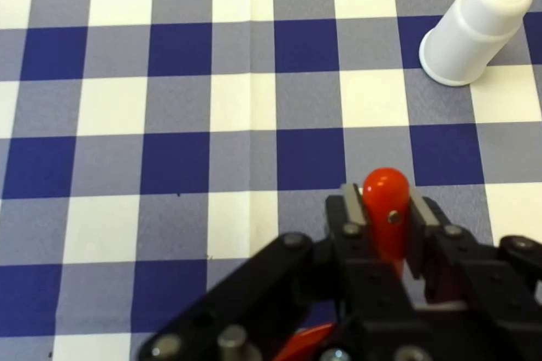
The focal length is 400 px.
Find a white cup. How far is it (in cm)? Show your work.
Position in the image: (478, 24)
Edges: (452, 4), (502, 47)
Span in the image = sqrt((502 - 452)^2 + (47 - 4)^2) = 66 px
Real span: about 3.7 cm
Distance from the camera = focal length * real span / span in the image = 400 * 3.7 / 66 = 22.4 cm
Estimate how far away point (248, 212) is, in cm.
25.1
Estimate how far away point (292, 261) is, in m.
0.11
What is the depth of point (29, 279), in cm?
24.2
